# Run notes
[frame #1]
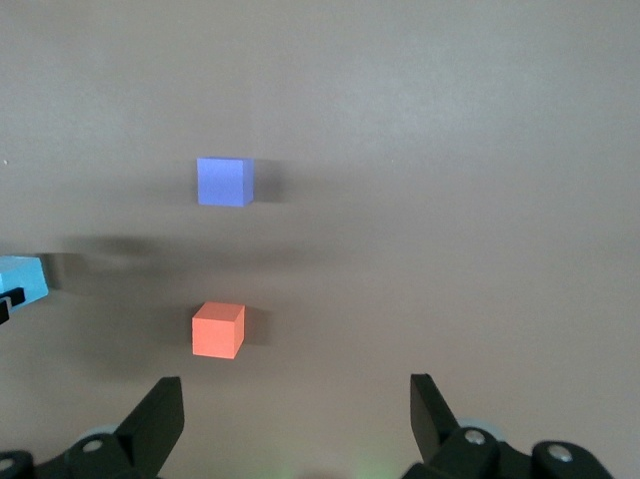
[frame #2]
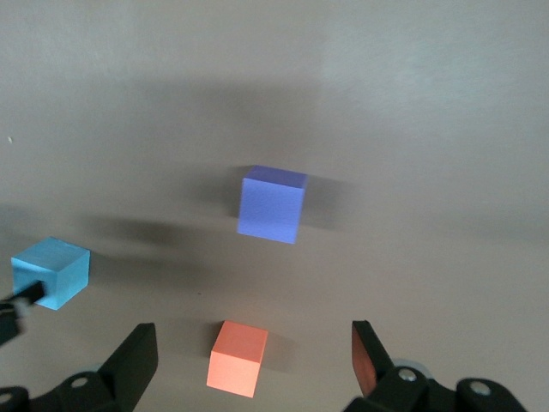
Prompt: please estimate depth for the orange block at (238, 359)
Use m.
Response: 0.405 metres

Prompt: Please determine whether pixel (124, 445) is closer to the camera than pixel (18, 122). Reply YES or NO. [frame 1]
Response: YES

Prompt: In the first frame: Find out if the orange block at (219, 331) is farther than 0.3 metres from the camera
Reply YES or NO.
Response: YES

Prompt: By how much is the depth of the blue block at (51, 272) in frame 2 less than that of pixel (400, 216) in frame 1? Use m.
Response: 0.161 metres

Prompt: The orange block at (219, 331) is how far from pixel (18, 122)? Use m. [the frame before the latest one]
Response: 0.417 metres

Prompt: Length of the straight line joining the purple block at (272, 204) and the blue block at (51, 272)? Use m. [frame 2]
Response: 0.284 metres

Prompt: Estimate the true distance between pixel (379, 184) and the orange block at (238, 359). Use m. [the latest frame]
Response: 0.268 metres

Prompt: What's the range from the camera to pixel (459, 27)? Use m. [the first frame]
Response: 0.484 metres

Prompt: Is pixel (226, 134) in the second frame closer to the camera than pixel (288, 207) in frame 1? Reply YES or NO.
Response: YES

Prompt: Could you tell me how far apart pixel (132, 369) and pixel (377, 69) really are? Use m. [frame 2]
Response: 0.320 metres

